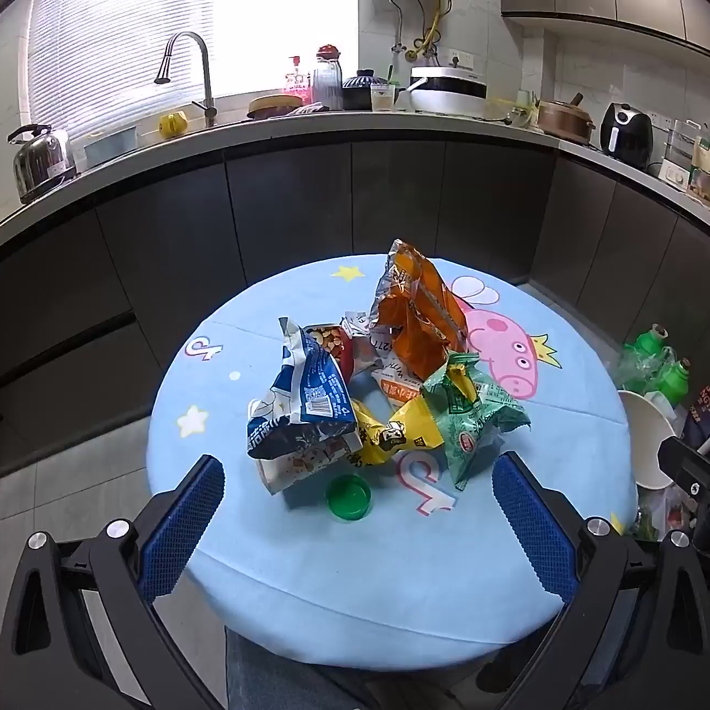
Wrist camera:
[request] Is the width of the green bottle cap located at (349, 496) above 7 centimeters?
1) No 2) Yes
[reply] 1
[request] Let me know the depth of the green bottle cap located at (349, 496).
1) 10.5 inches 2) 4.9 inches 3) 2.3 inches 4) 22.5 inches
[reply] 1
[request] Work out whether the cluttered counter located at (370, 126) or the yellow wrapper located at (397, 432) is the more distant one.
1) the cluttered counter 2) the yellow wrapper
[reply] 1
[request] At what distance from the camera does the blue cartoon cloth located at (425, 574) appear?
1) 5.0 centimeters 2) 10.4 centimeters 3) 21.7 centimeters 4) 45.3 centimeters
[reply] 3
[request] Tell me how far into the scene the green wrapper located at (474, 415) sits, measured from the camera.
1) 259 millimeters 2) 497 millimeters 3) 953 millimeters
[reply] 1
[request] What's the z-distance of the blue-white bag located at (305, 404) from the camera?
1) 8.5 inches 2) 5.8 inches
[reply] 1
